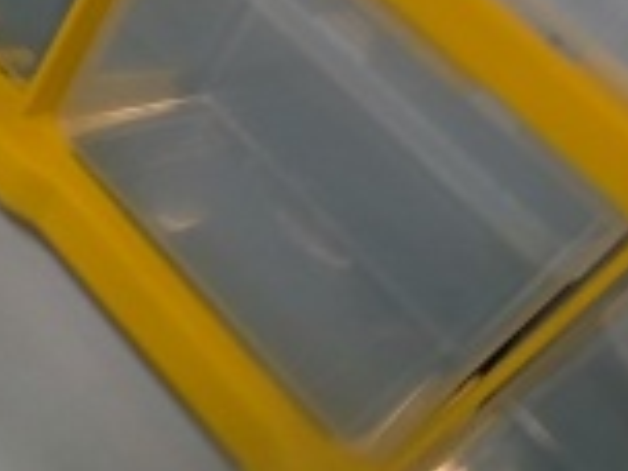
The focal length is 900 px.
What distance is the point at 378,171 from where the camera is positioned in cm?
17.8

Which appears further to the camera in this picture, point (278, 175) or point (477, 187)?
point (278, 175)

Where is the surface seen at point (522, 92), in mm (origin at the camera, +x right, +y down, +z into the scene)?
(36, -25, 156)

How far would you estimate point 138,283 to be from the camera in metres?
0.204

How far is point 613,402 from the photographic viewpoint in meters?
0.166

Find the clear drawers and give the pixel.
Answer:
[307,225]

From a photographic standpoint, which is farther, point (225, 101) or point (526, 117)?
point (225, 101)

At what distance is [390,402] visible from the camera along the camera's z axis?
189 mm

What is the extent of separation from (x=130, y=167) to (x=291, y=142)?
0.045 metres

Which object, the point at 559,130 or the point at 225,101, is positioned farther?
the point at 225,101

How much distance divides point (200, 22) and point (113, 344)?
0.261 feet

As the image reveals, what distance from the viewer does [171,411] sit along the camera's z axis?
0.211 metres

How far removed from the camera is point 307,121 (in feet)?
0.600

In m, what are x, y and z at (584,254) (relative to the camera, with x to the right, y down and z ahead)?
(0.046, 0.003, 0.158)

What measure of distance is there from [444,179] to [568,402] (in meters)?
0.047

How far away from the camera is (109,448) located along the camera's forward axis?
194 millimetres

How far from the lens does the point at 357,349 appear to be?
0.190 m

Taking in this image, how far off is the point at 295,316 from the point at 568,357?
5.8 cm
